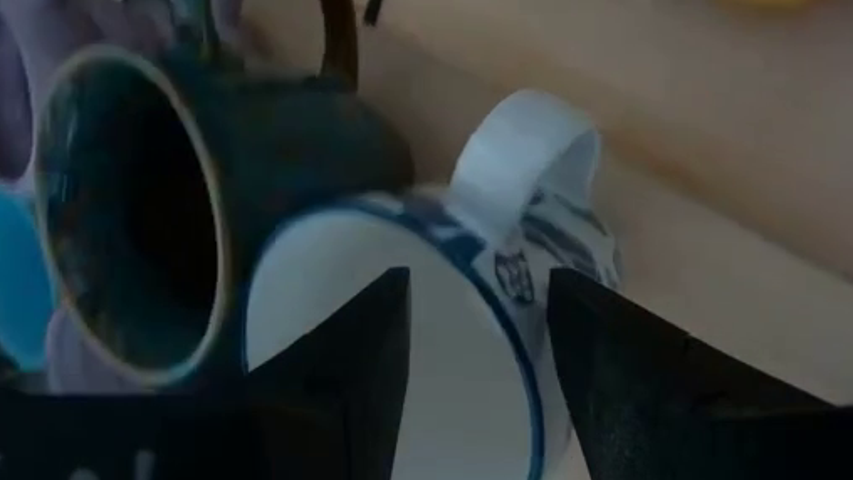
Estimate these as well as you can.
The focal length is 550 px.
Query: Compute the left/right, up/down and forward/back components of the move to the handle at pixel (531, 151), in the hand frame. Use a full sentence.
Result: My fingers reach the handle at pixel (531, 151) once I move 10 mm to the right, 24 mm up and 21 mm forward.
Query: Give the lateral move that would center the gripper on the teal-brown mug. Use a full sentence.
Result: Measured sideways from the fingers, the position of the teal-brown mug is 112 mm to the left.
Query: depth of the teal-brown mug
Use a full sentence.
Result: The distance from the camera to the teal-brown mug is 182 mm.
